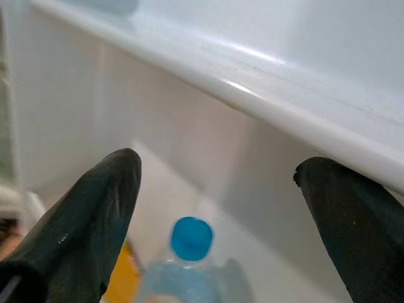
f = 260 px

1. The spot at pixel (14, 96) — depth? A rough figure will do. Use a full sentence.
Judging by eye, the spot at pixel (14, 96) is 24 centimetres from the camera.
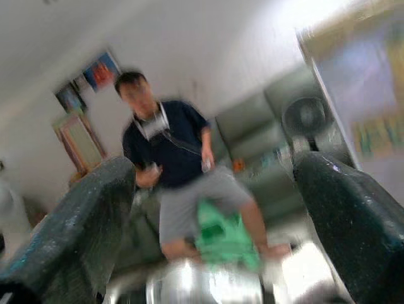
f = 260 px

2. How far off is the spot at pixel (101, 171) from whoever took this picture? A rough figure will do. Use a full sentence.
The estimated depth of the spot at pixel (101, 171) from the camera is 8 centimetres.
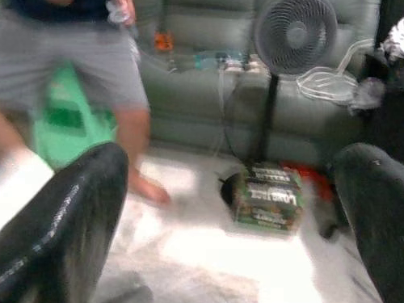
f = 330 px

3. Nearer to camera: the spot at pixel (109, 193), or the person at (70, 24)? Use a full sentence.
Between the spot at pixel (109, 193) and the person at (70, 24), the one more in the foreground is the spot at pixel (109, 193).
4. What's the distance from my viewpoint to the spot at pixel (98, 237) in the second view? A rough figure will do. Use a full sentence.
The depth of the spot at pixel (98, 237) in the second view is 7 centimetres.
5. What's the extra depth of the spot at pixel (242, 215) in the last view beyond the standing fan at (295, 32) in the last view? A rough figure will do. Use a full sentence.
Behind the standing fan at (295, 32) in the last view, at a greater camera distance, sits the spot at pixel (242, 215) in the last view, by 21 centimetres.
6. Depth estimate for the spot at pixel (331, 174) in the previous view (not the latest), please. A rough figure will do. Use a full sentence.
The estimated depth of the spot at pixel (331, 174) in the previous view (not the latest) from the camera is 8 centimetres.
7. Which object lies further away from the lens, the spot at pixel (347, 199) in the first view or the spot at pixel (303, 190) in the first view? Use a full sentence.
Of the spot at pixel (347, 199) in the first view and the spot at pixel (303, 190) in the first view, the more distant from the viewpoint is the spot at pixel (303, 190) in the first view.
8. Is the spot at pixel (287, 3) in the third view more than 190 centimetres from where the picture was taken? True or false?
False
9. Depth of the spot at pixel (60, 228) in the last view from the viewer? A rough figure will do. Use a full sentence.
The picture puts the spot at pixel (60, 228) in the last view at a depth of 6 centimetres.
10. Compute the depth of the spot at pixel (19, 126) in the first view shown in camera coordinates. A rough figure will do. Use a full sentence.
In camera coordinates, the spot at pixel (19, 126) in the first view shown has a depth of 26 centimetres.
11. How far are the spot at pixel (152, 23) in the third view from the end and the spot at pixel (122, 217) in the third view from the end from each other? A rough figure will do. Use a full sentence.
Between the spot at pixel (152, 23) in the third view from the end and the spot at pixel (122, 217) in the third view from the end, the distance is 15 centimetres.
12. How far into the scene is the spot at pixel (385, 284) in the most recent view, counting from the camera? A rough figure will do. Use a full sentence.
Along the camera's viewing axis, the spot at pixel (385, 284) in the most recent view is 8 centimetres out.
